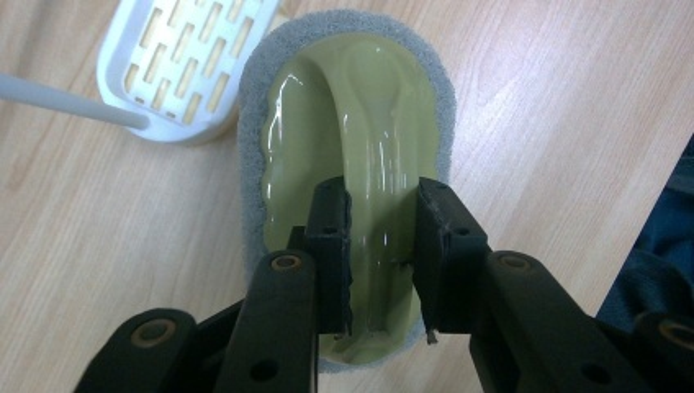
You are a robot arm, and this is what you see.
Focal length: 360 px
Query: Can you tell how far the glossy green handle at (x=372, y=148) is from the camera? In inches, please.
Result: 3.8 in
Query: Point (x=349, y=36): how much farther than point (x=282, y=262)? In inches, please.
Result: 1.2 in
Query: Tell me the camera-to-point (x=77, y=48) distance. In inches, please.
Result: 7.8 in
